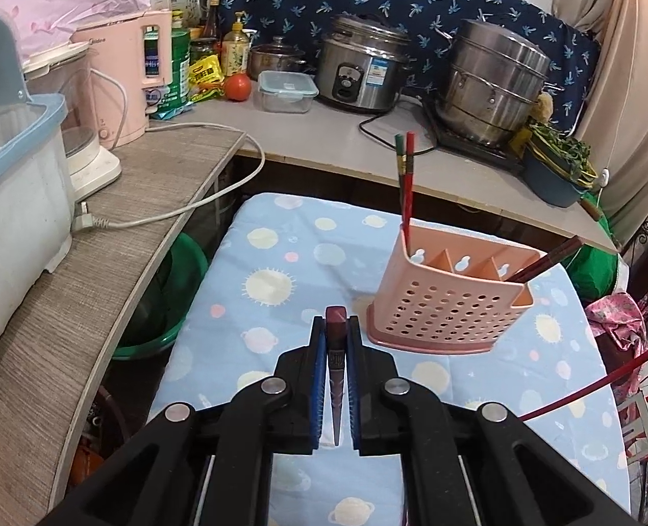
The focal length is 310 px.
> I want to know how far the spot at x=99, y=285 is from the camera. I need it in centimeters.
About 28.3 cm
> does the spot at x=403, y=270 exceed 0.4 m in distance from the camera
No
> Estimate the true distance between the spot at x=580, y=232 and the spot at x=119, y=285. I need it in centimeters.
About 97.7 cm
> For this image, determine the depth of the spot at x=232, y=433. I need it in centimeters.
About 6.1 cm
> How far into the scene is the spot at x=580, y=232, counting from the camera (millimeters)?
About 631 mm
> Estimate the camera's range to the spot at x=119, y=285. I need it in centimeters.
About 28.9 cm
